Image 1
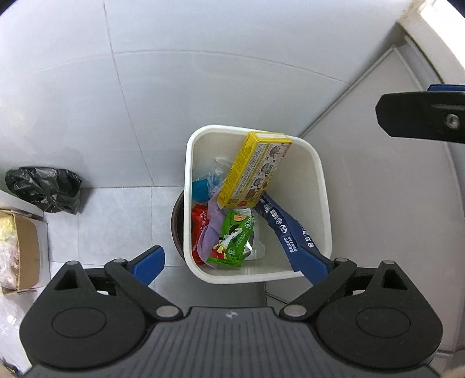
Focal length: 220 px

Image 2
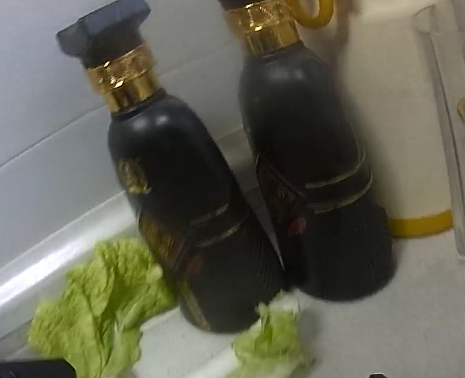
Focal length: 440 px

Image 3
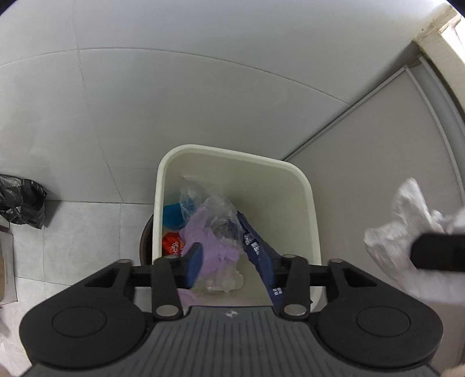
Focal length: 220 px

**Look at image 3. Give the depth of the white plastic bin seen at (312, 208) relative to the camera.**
28.6 cm

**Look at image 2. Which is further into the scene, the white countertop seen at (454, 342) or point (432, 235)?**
point (432, 235)

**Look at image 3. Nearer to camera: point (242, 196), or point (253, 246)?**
point (253, 246)

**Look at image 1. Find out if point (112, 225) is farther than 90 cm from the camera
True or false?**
false

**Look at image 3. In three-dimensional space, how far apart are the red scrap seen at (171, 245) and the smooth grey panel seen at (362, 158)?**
30.3 cm

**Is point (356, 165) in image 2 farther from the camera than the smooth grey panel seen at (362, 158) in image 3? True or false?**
false

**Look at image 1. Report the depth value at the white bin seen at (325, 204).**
30.3 cm

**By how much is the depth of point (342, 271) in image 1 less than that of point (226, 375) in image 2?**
9.1 cm

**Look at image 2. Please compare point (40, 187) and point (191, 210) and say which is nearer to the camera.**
point (191, 210)

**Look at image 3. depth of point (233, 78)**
20.3 cm

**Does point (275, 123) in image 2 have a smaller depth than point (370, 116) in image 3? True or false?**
true

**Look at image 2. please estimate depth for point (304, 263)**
18.6 cm

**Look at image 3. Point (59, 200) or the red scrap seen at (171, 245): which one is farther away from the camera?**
point (59, 200)

